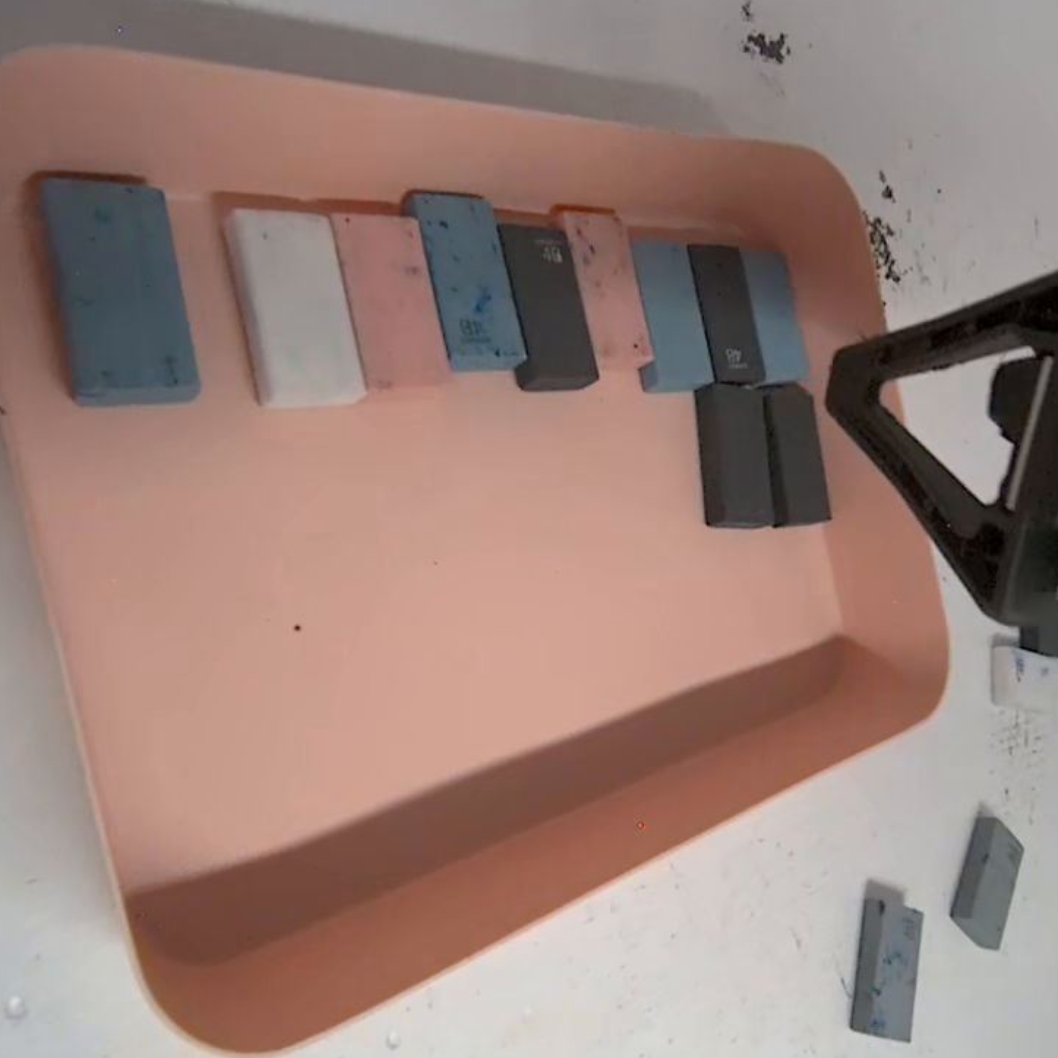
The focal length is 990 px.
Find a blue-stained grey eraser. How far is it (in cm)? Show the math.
Position in the image: (106, 221)
Opposite edges: (101, 181), (138, 403)
Size in the image = √((138 - 101)² + (403 - 181)²) = 225 px
Real size ≈ 4.6 cm
Depth = focal length · real size / size in the image = 990 · 4.6 / 225 = 20.2 cm
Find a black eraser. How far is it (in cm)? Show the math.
Position in the image: (534, 252)
Opposite edges: (540, 227), (558, 390)
Size in the image = √((558 - 540)² + (390 - 227)²) = 164 px
Real size ≈ 4.6 cm
Depth = focal length · real size / size in the image = 990 · 4.6 / 164 = 27.8 cm
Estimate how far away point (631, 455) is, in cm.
31.6
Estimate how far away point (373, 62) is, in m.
0.275
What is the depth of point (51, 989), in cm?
20.3
